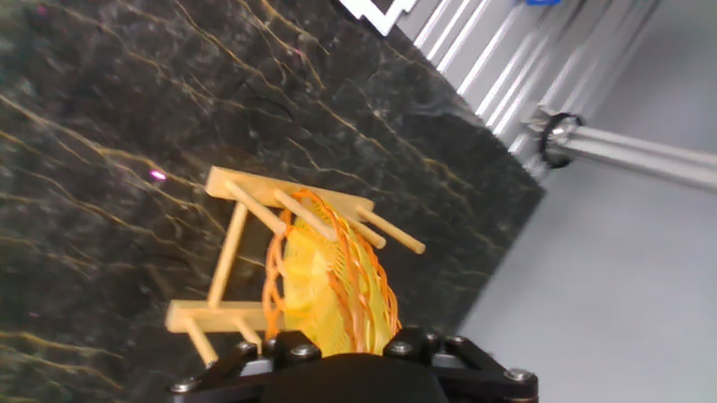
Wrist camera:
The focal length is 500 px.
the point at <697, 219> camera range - 0.686 m
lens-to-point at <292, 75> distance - 0.410 m
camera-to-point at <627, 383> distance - 0.647 m
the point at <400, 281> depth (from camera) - 0.555 m
